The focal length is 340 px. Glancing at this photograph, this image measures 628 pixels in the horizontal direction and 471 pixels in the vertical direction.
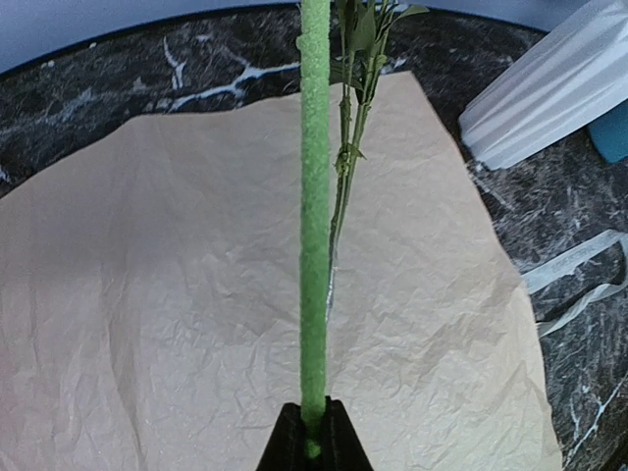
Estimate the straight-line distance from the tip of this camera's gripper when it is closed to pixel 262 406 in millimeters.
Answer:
150

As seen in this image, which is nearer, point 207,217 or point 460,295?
point 207,217

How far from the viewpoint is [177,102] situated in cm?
26.0

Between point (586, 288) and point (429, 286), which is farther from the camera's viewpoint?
point (586, 288)

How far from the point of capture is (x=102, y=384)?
0.629 feet

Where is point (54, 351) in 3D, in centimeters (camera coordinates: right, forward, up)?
(-18.2, 18.7, -8.3)

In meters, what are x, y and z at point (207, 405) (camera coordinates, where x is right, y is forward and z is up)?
(-0.069, 0.211, -0.120)

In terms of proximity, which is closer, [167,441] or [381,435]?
[167,441]

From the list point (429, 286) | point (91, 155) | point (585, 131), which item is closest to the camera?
point (91, 155)

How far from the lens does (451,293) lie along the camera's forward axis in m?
0.273

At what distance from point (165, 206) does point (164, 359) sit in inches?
4.28

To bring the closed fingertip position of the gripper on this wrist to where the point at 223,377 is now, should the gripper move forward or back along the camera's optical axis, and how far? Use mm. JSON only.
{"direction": "forward", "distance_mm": 126}

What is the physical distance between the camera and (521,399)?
26.3cm

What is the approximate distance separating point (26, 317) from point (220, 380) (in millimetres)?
157

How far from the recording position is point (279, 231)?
0.252 m

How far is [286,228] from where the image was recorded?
0.254 m

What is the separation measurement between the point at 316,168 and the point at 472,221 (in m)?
0.273

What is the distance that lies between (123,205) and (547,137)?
357mm

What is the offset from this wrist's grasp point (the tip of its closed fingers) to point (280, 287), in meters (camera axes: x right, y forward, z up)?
(-0.021, 0.151, 0.016)

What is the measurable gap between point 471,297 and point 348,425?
24.4cm

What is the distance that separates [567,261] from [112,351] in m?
0.469

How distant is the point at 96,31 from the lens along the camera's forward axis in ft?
0.889

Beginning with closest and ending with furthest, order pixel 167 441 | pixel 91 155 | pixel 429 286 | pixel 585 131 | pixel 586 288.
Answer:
pixel 167 441, pixel 91 155, pixel 429 286, pixel 586 288, pixel 585 131

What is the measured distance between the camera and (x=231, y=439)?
211 mm

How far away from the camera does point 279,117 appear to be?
27.3 centimetres

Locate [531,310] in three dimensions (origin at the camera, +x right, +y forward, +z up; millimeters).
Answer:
(225, 279, -74)

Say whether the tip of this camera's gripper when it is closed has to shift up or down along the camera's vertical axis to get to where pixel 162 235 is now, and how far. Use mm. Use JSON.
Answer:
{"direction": "up", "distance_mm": 54}
